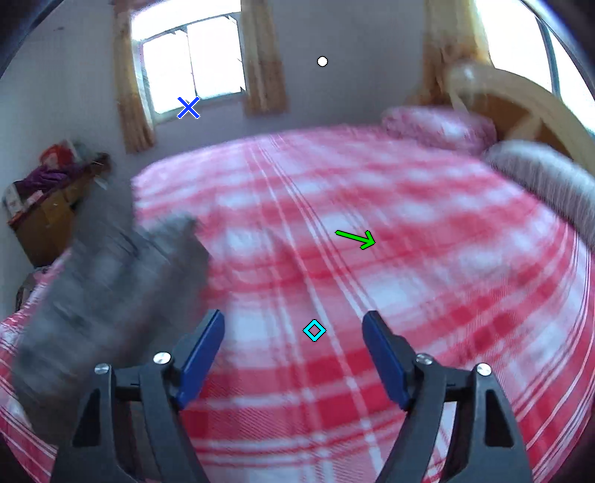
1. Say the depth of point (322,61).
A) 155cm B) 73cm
A
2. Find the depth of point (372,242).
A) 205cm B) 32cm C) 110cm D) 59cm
B
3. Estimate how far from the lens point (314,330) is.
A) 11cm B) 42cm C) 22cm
C
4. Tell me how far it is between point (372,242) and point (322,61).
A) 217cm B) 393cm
A
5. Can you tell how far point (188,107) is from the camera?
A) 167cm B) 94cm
A
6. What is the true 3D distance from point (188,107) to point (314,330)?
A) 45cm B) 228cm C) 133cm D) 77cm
B
